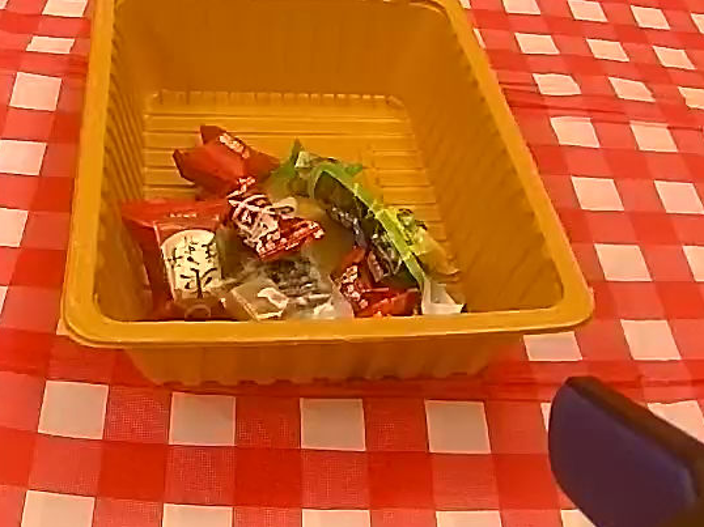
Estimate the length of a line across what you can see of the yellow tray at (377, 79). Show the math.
Physical size: about 21.7 cm
Edges: (77, 179), (544, 190)
Size in the image = sqrt((544 - 77)^2 + (190 - 179)^2) = 467 px
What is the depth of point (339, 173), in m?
0.520
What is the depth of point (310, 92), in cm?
60.1
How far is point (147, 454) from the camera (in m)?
0.395
